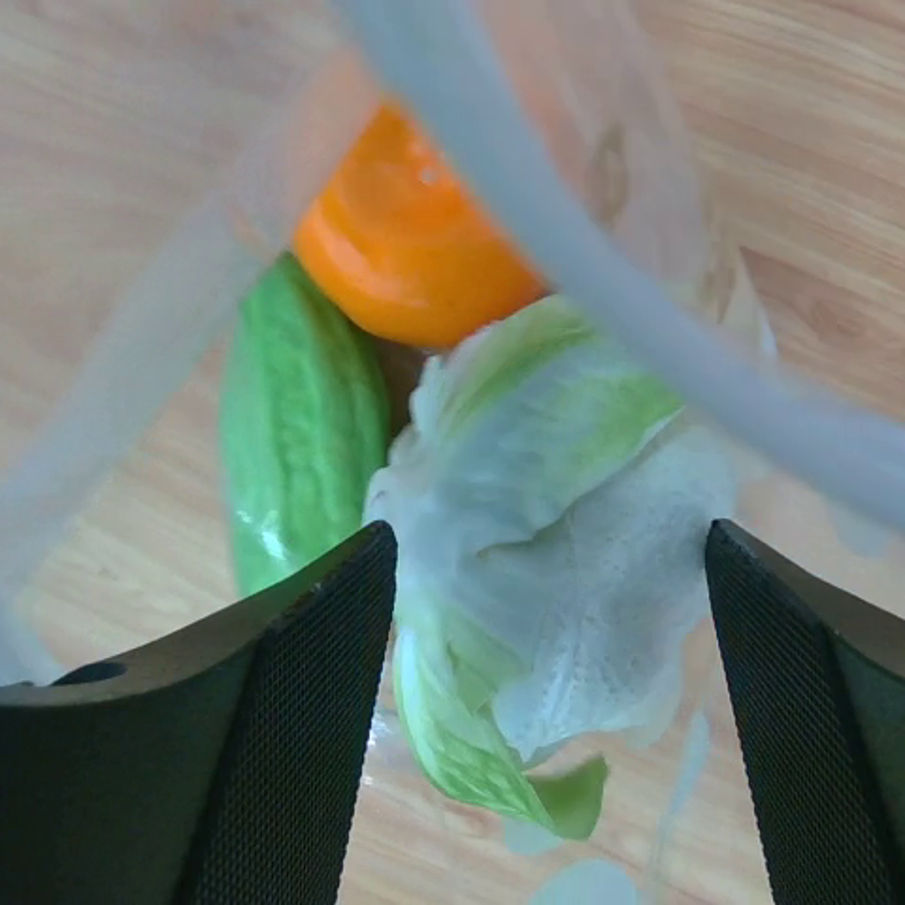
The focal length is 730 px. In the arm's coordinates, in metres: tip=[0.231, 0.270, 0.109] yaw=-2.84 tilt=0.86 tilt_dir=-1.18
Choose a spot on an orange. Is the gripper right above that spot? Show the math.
Orange: at (396, 240)
Where the gripper would land: (552, 549)
Offset right in the picture ≈ -0.043 m
Offset up in the picture ≈ 0.072 m
Picture right, in the arm's axes = (cos(yaw), sin(yaw)) = (cos(-2.84), sin(-2.84)) = (-0.955, -0.297)
Picture up, in the arm's axes = (-sin(yaw), cos(yaw)) = (0.297, -0.955)
Move = offset right · picture right + offset up · picture up = -0.043 · (-0.955, -0.297) + 0.072 · (0.297, -0.955) = (0.062, -0.056) m
New position = tip + move = (0.231, 0.270) + (0.062, -0.056) = (0.293, 0.214) m
Length of the move = √(0.062² + (-0.056)²) = 0.084 m
Lined up (within 0.02 m)? 0.084 ≥ 0.02, so no
